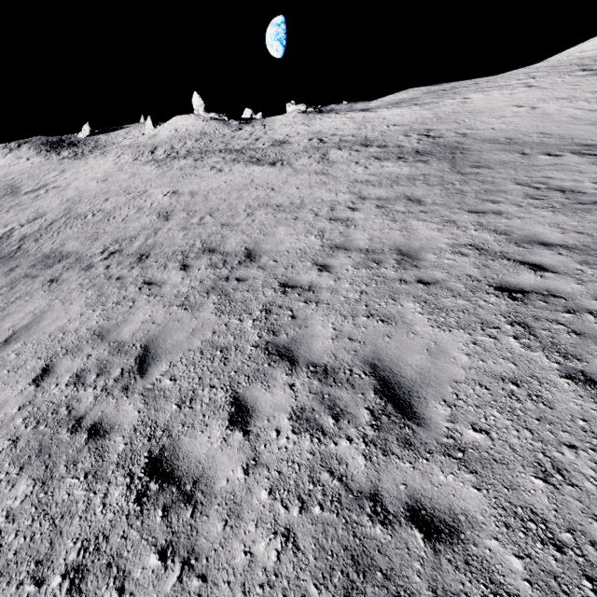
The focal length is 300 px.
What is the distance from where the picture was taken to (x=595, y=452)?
2.74 m

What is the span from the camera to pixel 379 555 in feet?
7.84

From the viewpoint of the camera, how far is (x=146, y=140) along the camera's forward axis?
41750mm

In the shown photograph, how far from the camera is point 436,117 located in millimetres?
22031

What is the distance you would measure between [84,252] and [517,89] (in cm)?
3362

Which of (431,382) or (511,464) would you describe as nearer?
(511,464)

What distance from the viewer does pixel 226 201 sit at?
13945mm

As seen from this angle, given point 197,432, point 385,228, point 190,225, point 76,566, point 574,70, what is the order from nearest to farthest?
point 76,566, point 197,432, point 385,228, point 190,225, point 574,70

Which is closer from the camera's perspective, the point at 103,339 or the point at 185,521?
the point at 185,521

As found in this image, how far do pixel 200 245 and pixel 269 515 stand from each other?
858cm

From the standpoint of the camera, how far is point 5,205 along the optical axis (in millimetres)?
24391

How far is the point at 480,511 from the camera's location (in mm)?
2523

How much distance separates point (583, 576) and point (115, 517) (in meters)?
3.97

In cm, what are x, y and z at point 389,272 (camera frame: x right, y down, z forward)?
(192, -54, 629)

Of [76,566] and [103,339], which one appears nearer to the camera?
[76,566]

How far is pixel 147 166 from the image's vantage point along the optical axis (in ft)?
87.5

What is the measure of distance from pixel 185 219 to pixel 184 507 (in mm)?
11741

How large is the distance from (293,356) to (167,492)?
226 centimetres

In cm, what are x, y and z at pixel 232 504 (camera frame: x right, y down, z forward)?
(-64, 201, 292)

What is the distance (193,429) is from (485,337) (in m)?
4.15

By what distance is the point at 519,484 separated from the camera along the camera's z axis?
2.64 metres

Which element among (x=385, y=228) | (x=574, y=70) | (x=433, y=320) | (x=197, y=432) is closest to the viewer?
(x=197, y=432)

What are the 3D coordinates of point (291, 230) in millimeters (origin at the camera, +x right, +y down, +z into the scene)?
(-222, -2151, 9492)
